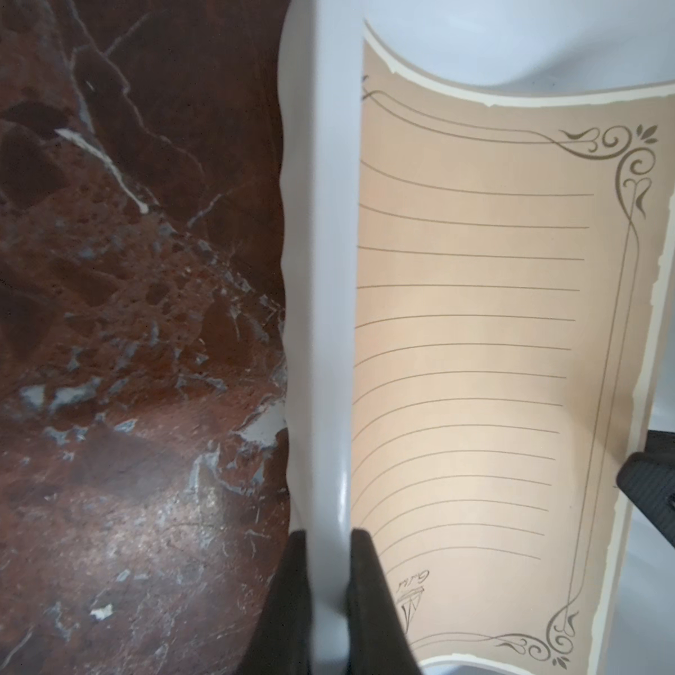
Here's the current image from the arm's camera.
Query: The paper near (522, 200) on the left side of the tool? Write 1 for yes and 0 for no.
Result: 0
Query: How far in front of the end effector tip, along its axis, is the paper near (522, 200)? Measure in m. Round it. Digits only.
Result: 0.10
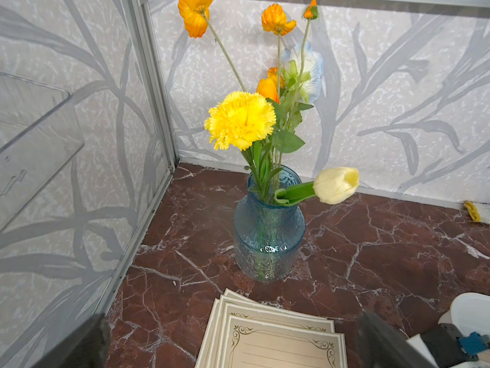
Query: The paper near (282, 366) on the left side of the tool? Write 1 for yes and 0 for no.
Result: 0
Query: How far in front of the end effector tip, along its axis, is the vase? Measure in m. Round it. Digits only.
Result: 0.25
